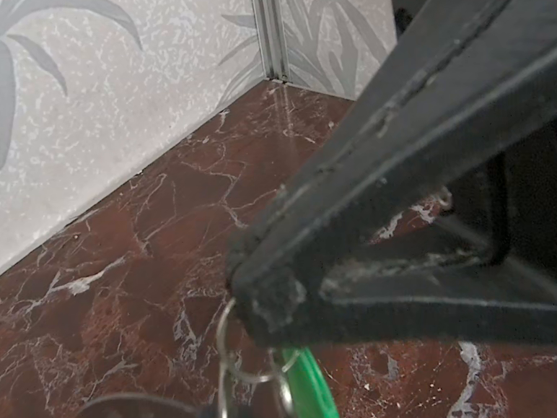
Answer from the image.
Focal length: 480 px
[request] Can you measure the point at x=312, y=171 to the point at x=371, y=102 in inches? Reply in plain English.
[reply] About 0.7 inches, straight-line.
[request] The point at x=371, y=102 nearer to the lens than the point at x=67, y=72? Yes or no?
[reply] yes
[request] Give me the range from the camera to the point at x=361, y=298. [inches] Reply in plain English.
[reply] Roughly 3.6 inches.
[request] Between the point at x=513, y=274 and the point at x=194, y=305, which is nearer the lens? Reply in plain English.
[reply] the point at x=513, y=274
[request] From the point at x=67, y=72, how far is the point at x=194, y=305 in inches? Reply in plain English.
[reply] Best guess: 12.8 inches.
